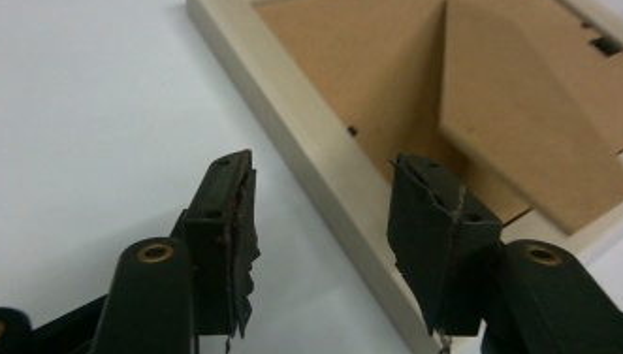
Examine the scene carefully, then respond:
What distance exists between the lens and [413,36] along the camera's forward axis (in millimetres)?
226

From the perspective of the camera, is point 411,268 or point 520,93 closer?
point 411,268

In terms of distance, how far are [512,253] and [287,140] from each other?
0.370 feet

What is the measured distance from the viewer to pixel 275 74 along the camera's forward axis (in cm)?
18.3

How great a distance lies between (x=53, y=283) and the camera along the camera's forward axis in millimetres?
134

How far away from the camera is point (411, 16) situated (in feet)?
0.773

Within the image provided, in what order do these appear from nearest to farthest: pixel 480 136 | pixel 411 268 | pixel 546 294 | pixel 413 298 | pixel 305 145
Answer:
pixel 546 294
pixel 411 268
pixel 480 136
pixel 413 298
pixel 305 145

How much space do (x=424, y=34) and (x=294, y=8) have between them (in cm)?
7.3

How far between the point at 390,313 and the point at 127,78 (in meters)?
0.156

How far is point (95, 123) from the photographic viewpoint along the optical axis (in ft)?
0.564

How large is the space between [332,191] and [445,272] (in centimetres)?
7.9

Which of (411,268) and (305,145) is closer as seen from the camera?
(411,268)

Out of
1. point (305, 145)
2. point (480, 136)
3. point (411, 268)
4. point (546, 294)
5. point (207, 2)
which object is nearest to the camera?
point (546, 294)

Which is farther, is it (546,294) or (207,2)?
(207,2)

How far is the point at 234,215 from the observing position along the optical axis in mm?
81

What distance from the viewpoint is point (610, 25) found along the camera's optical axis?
26.7cm

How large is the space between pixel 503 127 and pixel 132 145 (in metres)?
0.141

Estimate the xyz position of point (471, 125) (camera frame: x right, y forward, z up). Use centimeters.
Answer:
(4.3, 11.4, 1.4)

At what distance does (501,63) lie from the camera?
172 mm

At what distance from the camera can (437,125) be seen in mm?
197

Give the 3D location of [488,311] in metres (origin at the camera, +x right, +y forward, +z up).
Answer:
(0.033, 0.078, -0.025)

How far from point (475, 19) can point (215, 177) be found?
0.190 m

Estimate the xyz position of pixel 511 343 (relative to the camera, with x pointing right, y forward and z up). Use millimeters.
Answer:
(33, 70, -28)
